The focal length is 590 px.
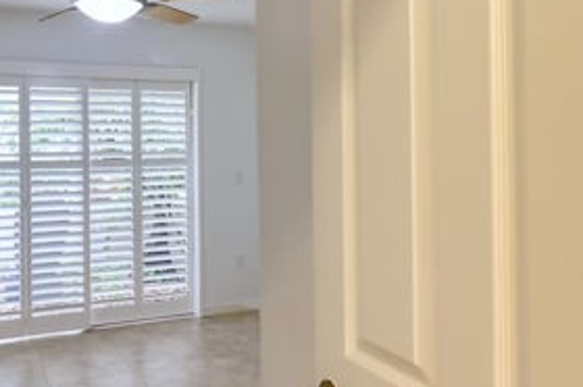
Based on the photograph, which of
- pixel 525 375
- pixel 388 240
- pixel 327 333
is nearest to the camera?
pixel 525 375

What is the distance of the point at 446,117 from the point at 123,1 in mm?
2420

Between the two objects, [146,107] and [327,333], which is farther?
[146,107]

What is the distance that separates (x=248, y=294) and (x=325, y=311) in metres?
4.48

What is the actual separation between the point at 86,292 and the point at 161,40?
2.18m

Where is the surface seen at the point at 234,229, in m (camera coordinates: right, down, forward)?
(-0.54, 0.32, 5.38)

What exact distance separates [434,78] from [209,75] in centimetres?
453

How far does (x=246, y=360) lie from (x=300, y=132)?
314 centimetres

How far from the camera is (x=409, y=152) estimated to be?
86 cm

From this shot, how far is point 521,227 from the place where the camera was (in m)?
0.70

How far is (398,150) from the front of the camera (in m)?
0.88

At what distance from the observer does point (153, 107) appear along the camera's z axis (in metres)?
4.94

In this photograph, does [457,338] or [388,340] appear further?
[388,340]

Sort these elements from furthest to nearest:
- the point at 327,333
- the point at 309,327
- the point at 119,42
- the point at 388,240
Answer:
the point at 119,42 → the point at 309,327 → the point at 327,333 → the point at 388,240

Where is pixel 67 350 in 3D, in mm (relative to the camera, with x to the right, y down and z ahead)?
(-1682, 1161, 4399)

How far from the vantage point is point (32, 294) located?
4.53 m

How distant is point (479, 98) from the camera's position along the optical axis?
724 millimetres

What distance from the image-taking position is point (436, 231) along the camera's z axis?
2.68ft

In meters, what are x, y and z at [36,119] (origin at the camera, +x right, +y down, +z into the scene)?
(-2.01, -0.59, 4.47)

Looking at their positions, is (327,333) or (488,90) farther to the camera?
(327,333)

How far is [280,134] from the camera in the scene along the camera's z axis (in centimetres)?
157

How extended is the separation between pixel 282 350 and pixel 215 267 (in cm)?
377

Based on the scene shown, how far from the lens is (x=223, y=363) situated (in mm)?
4252
